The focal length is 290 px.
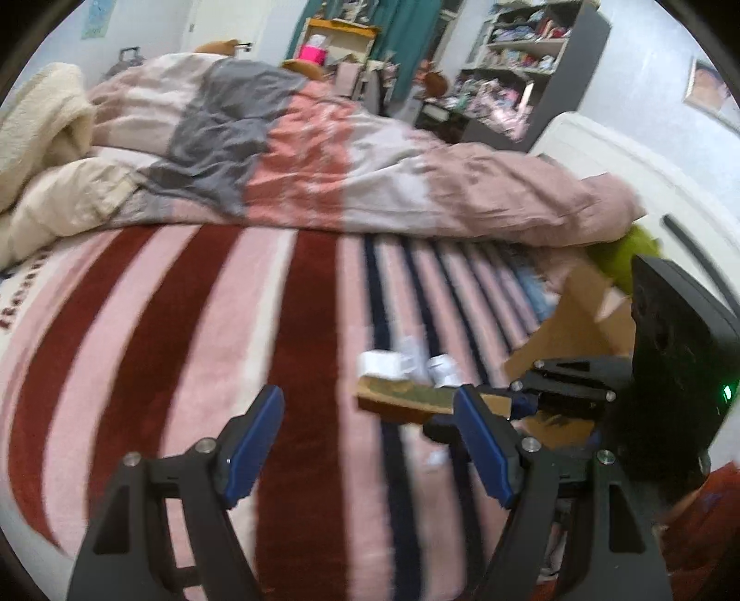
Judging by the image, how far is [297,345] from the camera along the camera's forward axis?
0.934 ft

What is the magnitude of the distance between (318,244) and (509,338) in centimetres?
33.4

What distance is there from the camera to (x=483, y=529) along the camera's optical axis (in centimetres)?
19.9

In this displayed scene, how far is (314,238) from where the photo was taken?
428 mm

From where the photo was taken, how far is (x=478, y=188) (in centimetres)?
50.1

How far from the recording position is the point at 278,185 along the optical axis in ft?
1.291

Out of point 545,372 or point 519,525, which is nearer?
point 519,525

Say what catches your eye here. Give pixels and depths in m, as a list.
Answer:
- cardboard box (578, 324): 0.233 m

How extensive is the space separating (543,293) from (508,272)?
0.335 feet

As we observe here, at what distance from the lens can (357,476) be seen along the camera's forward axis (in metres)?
0.211

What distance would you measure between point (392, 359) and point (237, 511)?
212 millimetres

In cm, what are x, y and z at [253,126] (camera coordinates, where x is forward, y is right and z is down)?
(37.6, -19.7, -31.5)

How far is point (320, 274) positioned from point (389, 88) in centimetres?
255.5

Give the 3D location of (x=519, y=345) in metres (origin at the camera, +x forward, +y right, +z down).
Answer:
(0.413, 0.244, 0.053)

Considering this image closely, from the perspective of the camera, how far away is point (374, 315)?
354 millimetres

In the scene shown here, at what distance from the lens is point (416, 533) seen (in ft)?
0.611

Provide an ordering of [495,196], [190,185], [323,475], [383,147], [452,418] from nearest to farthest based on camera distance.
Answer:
[452,418]
[323,475]
[190,185]
[383,147]
[495,196]

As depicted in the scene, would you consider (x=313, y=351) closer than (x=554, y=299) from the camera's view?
Yes
